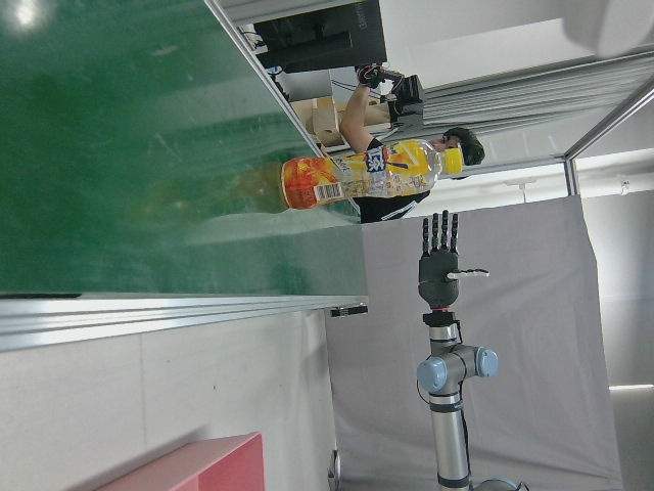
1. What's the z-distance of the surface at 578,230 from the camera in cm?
164 cm
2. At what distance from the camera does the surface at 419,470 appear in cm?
166 cm
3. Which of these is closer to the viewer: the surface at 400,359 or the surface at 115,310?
The surface at 115,310
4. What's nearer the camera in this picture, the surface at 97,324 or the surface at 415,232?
The surface at 97,324
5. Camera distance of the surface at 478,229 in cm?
170 cm
